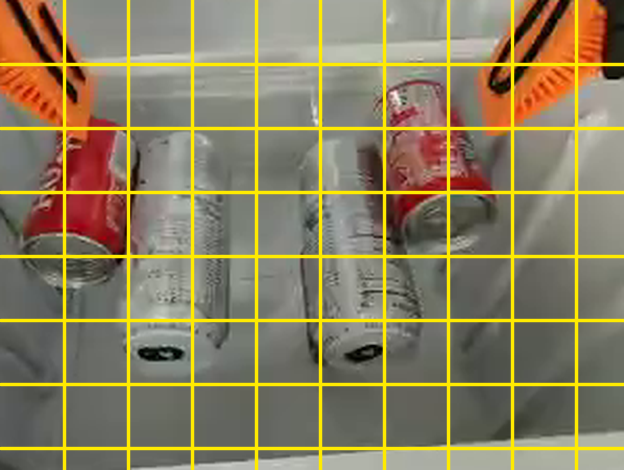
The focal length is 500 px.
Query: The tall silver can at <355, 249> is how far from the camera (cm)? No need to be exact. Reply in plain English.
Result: Depth: 30 cm.
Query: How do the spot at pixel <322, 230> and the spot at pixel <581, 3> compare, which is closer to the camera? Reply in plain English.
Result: the spot at pixel <581, 3>
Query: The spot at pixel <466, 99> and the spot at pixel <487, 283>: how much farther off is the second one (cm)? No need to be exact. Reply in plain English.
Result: by 6 cm
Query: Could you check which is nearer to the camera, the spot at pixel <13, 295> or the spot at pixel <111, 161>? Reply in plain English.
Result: Closer: the spot at pixel <111, 161>
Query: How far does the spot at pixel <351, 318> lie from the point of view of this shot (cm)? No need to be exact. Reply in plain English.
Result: Roughly 28 cm.
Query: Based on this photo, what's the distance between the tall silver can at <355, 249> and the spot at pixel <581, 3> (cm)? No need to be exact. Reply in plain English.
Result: Best guess: 19 cm.
